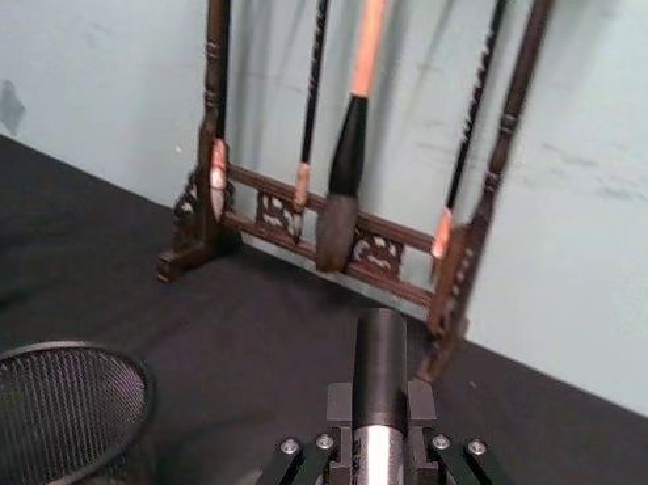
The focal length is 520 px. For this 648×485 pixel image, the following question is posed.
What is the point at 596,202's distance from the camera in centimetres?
35.4

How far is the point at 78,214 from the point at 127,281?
15.2 cm

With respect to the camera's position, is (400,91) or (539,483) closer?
(539,483)

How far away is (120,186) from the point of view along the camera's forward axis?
2.138ft

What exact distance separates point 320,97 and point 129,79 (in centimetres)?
25.8

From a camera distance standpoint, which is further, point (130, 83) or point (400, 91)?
point (130, 83)

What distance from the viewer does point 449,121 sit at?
1.304 feet

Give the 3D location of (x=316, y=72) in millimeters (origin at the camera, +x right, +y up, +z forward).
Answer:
(-5, 122, 370)

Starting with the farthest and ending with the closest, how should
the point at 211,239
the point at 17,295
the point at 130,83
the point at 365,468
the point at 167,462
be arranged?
1. the point at 130,83
2. the point at 211,239
3. the point at 17,295
4. the point at 167,462
5. the point at 365,468

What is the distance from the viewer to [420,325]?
0.460 metres

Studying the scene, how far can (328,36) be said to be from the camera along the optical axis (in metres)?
0.432

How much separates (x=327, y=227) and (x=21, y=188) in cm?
42.6

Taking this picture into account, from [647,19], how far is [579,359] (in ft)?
0.819

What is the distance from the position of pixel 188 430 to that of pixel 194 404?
2.2 centimetres

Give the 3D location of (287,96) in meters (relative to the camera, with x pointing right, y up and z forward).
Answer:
(-0.033, 0.134, 0.475)

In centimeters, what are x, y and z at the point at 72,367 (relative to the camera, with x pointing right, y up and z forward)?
(-11.8, -5.9, 25.0)

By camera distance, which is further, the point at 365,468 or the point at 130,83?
the point at 130,83

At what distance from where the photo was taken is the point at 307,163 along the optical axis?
15.84 inches

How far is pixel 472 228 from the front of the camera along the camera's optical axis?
35.1cm

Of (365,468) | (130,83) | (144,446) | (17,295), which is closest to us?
(365,468)

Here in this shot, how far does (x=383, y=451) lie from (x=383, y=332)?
3.5 centimetres

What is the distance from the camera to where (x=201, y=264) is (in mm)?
507

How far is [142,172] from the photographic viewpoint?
62.4 centimetres
